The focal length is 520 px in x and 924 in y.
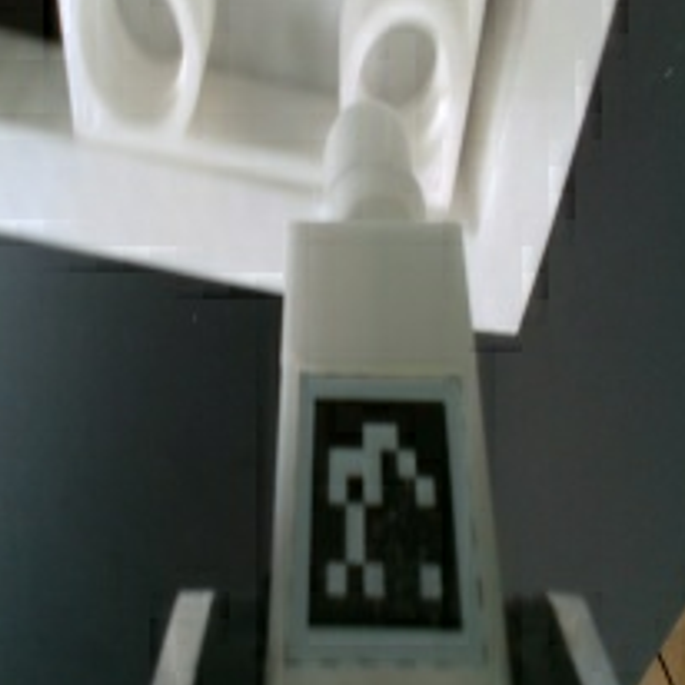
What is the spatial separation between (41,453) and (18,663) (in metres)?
0.104

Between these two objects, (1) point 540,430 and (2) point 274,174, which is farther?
(1) point 540,430

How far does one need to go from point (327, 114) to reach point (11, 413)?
6.06 inches

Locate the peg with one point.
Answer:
[364,147]

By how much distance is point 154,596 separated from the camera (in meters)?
0.265

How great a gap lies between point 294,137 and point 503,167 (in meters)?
0.060

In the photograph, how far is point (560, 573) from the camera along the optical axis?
0.865ft

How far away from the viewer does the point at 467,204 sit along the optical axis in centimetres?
15.7

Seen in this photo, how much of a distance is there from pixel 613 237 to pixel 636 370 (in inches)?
1.69

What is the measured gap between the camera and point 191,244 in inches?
6.08

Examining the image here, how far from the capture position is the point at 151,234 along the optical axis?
0.153 m

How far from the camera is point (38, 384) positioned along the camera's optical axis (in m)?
0.211

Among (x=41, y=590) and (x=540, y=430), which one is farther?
(x=41, y=590)

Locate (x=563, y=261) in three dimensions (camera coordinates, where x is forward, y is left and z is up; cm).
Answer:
(19.5, -8.2, 1.7)

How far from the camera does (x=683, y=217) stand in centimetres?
18.9

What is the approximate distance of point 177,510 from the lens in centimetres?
24.1

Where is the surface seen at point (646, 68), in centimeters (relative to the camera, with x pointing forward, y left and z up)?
(16.8, -9.7, 4.9)

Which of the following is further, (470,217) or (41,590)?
(41,590)
